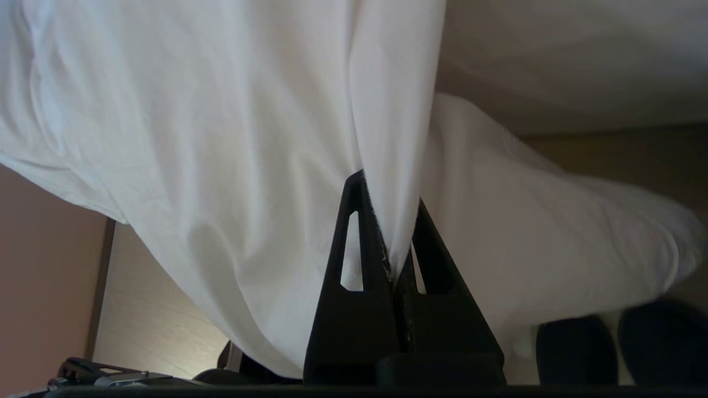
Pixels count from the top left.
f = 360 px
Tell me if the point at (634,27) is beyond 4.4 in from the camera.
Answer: yep
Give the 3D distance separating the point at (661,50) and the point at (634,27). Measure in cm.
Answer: 3.8 cm
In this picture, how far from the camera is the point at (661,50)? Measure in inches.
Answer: 10.0 in
